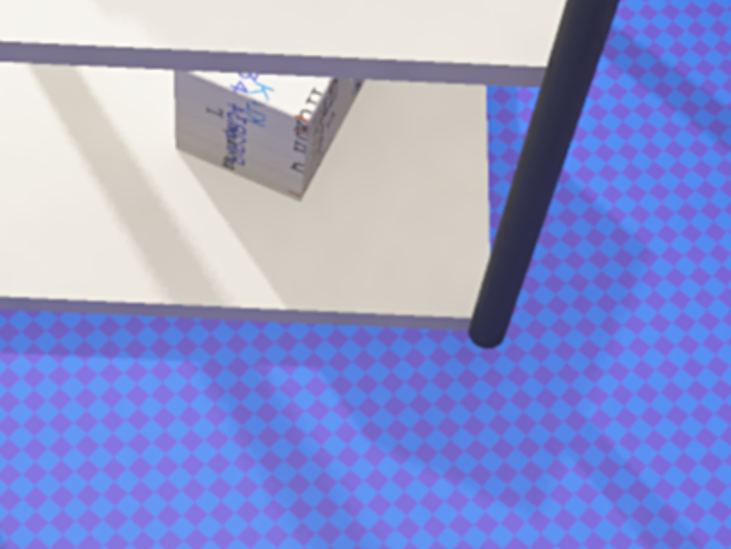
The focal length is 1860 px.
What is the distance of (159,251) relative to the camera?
2.865 feet

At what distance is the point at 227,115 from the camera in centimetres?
85.1

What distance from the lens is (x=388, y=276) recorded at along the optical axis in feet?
2.877

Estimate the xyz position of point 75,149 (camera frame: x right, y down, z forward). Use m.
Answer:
(-0.140, -0.061, 0.895)

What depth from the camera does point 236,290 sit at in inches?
34.14

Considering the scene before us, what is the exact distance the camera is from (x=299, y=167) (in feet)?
2.830

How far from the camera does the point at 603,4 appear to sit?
0.634m

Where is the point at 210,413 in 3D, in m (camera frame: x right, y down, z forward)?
(-0.071, 0.064, 0.853)

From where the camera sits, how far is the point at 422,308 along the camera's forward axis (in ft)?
2.856

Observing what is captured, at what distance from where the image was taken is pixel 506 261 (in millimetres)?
802

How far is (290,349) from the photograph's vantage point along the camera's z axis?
871 millimetres
